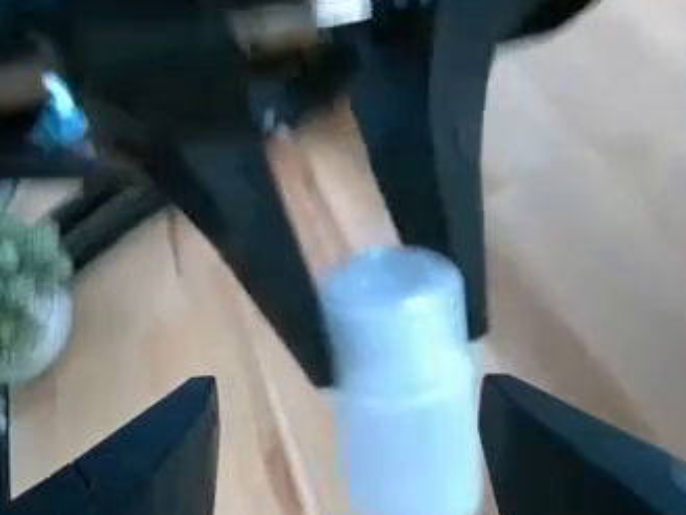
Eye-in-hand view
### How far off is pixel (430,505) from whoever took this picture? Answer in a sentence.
It's roughly 147mm from the lens.

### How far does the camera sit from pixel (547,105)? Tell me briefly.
About 433mm from the camera.

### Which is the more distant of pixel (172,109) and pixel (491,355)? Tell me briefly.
Looks like pixel (491,355).

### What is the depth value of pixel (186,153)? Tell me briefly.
Around 133mm.

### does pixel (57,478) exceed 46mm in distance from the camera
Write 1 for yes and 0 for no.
1

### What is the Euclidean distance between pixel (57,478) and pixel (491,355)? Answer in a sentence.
I'd say 319mm.

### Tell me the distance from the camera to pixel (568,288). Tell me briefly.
Estimated at 365mm.

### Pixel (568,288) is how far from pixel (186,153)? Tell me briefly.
About 279mm.

